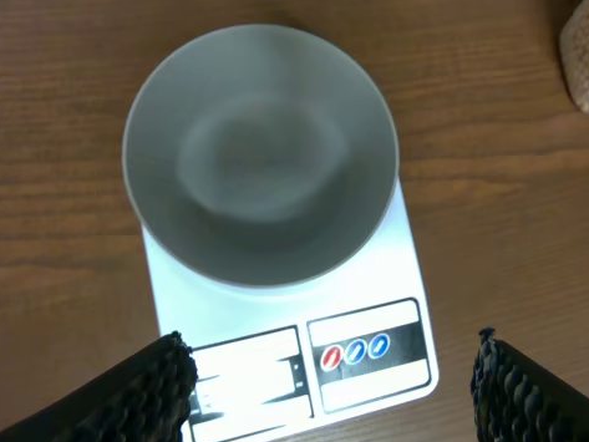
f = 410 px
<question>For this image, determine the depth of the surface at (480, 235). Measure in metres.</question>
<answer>around 0.27 m</answer>
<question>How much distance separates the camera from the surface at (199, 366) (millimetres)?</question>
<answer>around 227 mm</answer>
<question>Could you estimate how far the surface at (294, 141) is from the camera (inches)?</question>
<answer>around 9 in</answer>
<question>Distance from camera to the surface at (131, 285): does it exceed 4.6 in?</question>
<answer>yes</answer>
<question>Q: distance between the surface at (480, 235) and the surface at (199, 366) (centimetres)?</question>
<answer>around 19 cm</answer>
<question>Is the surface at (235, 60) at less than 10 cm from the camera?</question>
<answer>no</answer>
